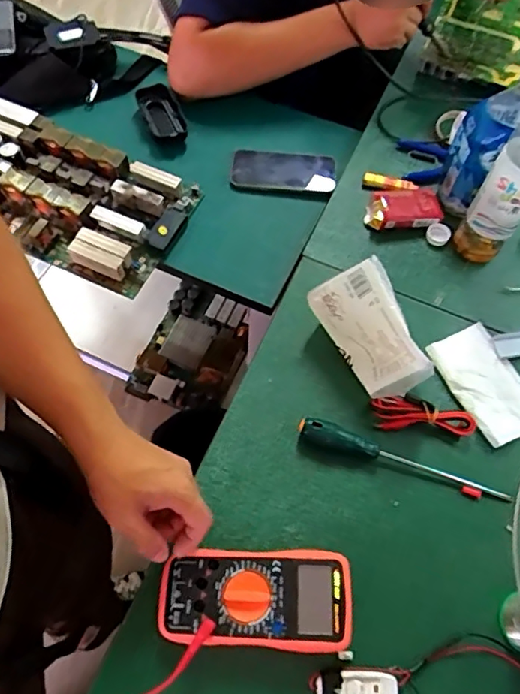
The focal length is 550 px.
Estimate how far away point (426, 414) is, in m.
0.598
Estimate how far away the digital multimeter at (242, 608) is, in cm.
51.4
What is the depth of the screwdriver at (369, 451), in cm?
58.1
